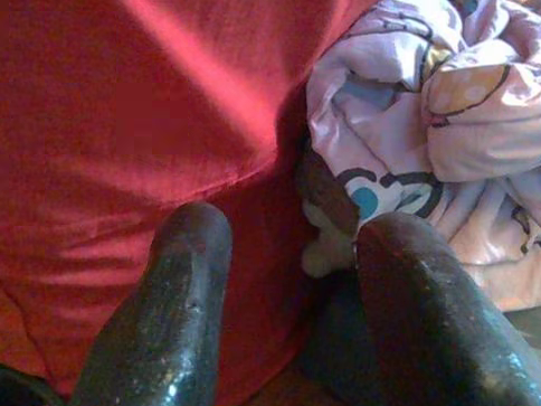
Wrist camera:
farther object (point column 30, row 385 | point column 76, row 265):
point column 30, row 385
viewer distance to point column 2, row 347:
33.0cm
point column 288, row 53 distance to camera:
28.1cm
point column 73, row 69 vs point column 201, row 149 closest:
point column 73, row 69
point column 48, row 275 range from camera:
26.9cm
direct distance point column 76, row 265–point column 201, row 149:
10.6cm
